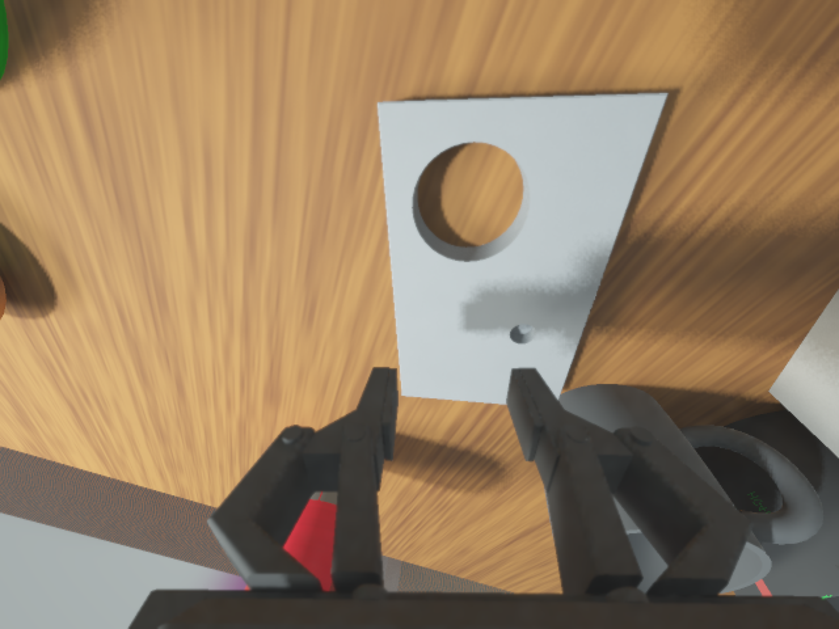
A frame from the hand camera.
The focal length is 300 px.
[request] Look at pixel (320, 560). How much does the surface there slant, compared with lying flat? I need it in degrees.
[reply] 90 degrees
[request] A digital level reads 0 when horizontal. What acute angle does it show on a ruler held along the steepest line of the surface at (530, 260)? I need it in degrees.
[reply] 0 degrees
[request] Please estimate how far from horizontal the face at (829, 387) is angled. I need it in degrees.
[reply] 90 degrees
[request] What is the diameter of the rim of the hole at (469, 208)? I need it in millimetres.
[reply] 41 mm
